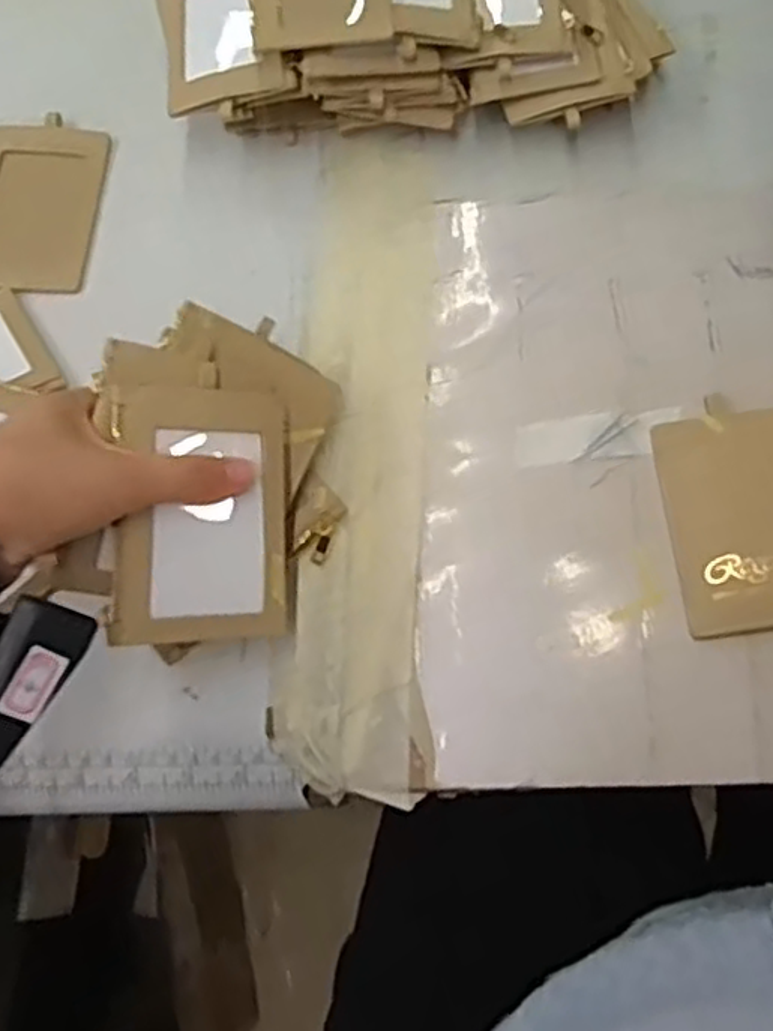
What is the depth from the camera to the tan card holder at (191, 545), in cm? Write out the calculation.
Edges: (190, 387), (190, 646)
Real size across the view ≈ 11.4 cm
Size in the image = 646 - 387 = 259 px
Focal length ≈ 910 px
Distance = focal length * real size / size in the image = 910 * 11.4 / 259 = 40.1 cm
